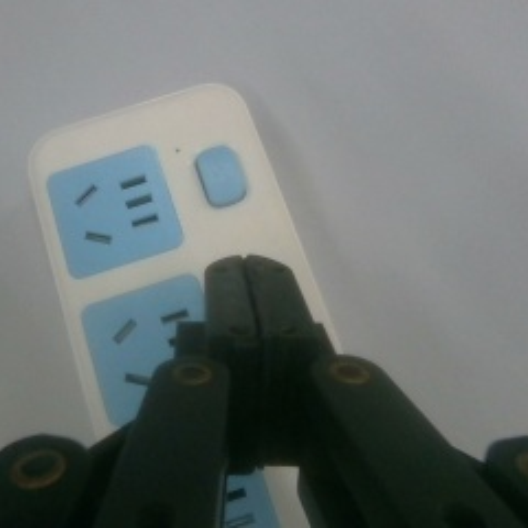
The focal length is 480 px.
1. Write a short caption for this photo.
A black robot gripper hovers over a white and blue power strip.
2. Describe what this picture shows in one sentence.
A closed black gripper is positioned over a white power strip with blue socket panels and a blue switch, lying on a plain pale grey surface.
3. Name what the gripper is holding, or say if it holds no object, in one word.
Nothing
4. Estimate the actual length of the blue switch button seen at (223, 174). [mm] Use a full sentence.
Taking its longest dimension, the blue switch button seen at (223, 174) measures about 19 millimeters.
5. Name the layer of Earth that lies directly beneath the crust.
The mantle
